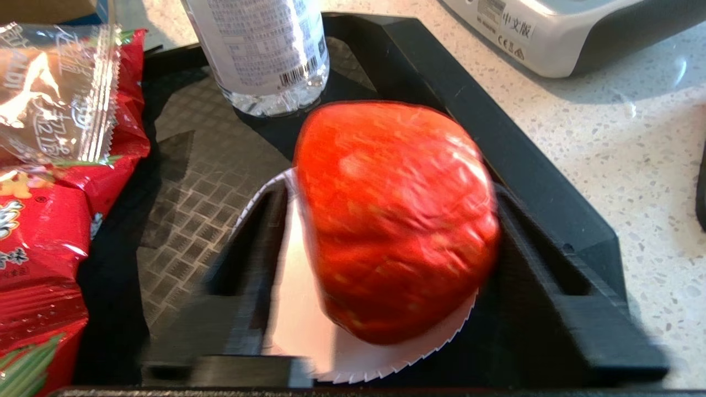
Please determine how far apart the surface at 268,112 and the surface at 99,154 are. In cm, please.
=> 9.8
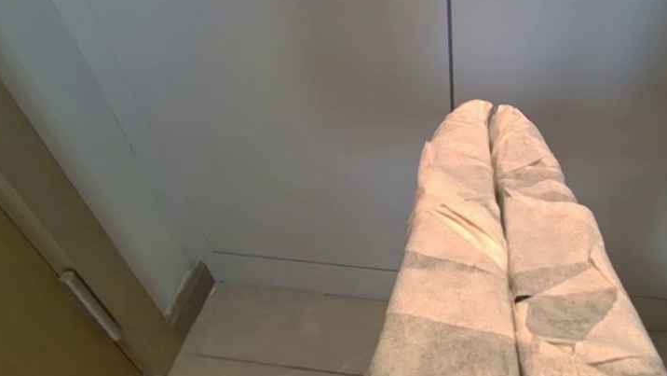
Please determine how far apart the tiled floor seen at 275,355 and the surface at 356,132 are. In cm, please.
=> 49.5
